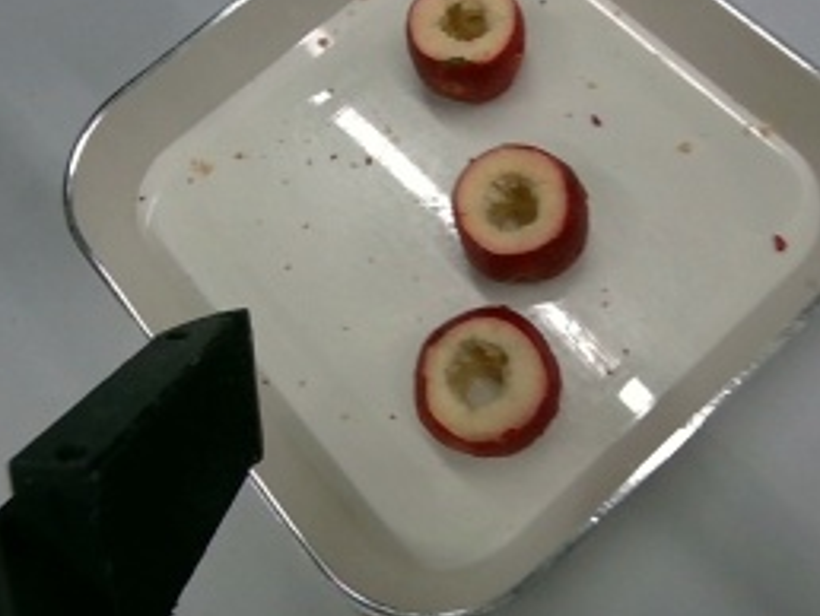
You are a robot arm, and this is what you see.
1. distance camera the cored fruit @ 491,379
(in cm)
That's 14.0 cm.
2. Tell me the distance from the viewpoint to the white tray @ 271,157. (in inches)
The camera is 7.0 in from the white tray @ 271,157.
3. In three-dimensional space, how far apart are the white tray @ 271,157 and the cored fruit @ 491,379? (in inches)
Around 3.4 in.
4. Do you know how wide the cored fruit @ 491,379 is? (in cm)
I'd put it at 2.8 cm.
